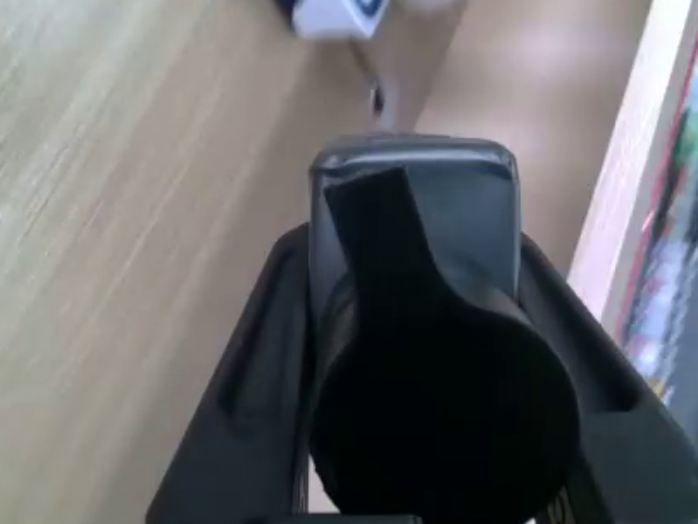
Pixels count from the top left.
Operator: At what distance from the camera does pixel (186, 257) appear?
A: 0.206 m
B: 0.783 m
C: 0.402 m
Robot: C
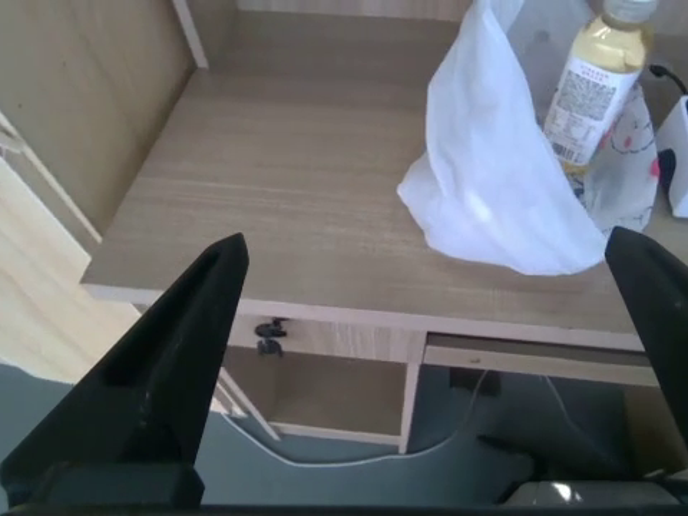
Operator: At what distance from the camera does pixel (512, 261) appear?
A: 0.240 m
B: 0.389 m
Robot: B
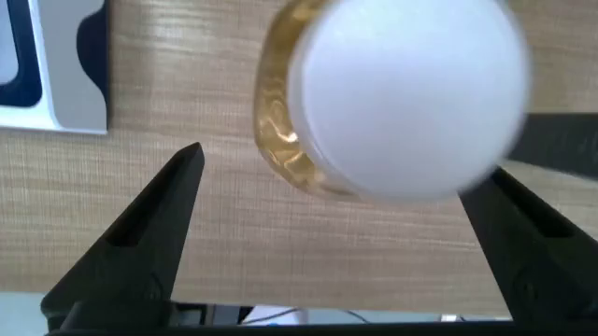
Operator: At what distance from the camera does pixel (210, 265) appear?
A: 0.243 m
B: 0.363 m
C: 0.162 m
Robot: A
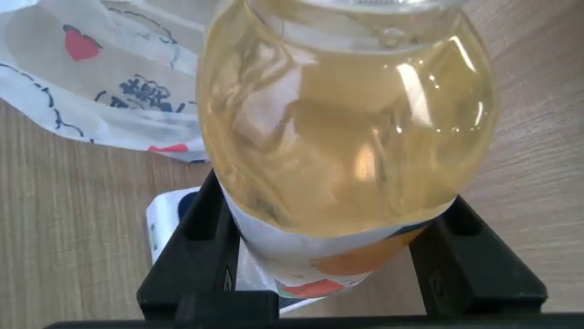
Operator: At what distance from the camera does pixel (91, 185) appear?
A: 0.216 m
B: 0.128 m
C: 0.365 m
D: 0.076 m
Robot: A
